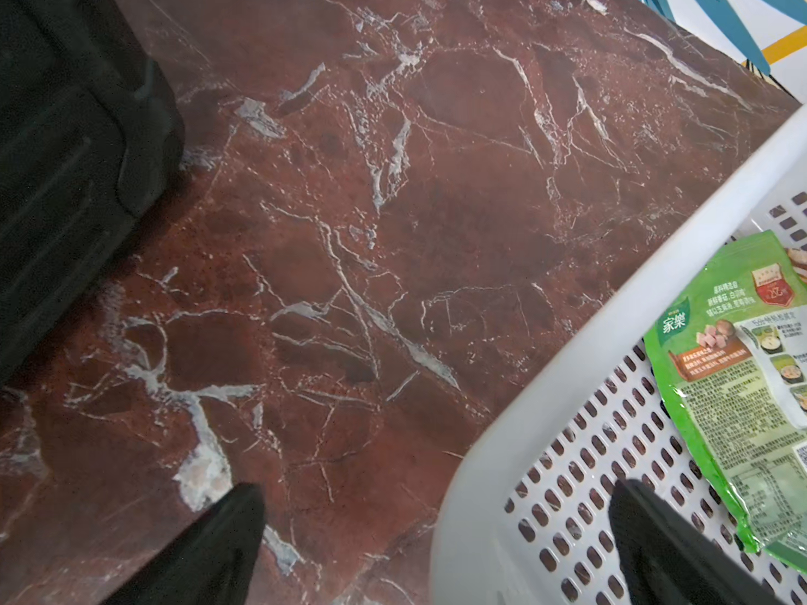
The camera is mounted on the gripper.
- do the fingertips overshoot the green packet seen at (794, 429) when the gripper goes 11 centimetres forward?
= yep
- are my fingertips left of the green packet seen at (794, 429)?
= yep
